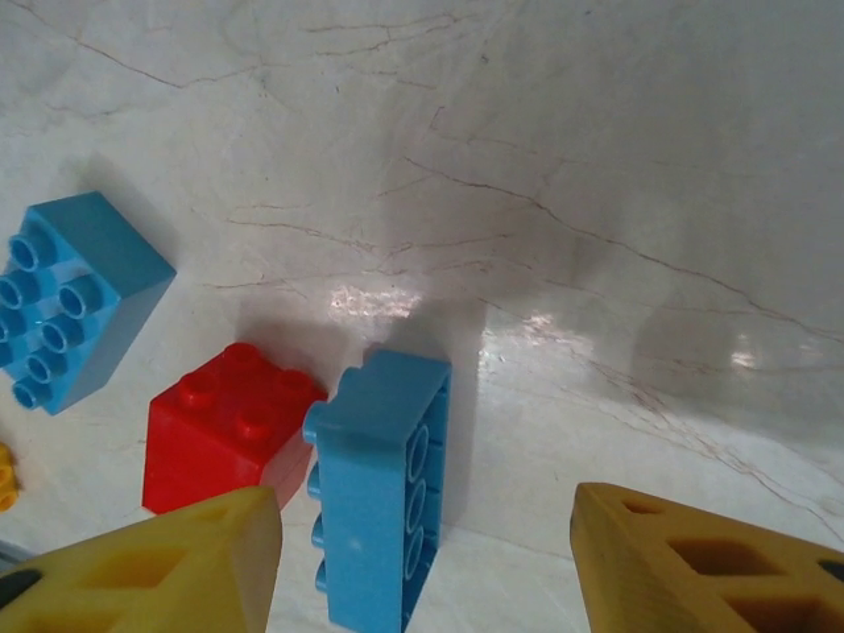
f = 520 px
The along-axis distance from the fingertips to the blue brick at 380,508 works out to 10mm.
